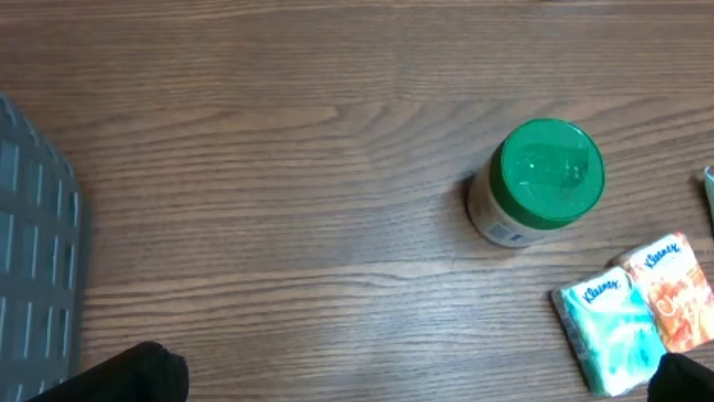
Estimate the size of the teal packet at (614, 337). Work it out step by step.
Physical span ~ 7.4 cm
Edge pixels: (590, 279), (634, 386)
Span in pixels = sqrt((634 - 590)**2 + (386 - 279)**2) = 116 px
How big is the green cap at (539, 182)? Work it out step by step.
Physical span ~ 6.9 cm
Edge pixels: (508, 214), (586, 135)
Span in pixels = sqrt((586 - 508)**2 + (214 - 135)**2) = 111 px
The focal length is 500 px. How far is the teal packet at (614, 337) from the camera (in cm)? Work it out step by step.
Depth = focal length * physical span / span in pixels = 500 * 7.4 / 116 = 31.9 cm
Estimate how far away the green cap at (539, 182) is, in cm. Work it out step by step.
Depth = focal length * physical span / span in pixels = 500 * 6.9 / 111 = 31.1 cm
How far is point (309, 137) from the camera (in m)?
0.367
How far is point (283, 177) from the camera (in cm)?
35.6
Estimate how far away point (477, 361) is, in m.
0.338
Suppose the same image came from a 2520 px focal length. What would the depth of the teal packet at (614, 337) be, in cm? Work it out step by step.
Depth = focal length * physical span / span in pixels = 2520 * 7.4 / 116 = 160.8 cm
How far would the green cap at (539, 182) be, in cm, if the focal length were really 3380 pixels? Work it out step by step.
Depth = focal length * physical span / span in pixels = 3380 * 6.9 / 111 = 210.1 cm
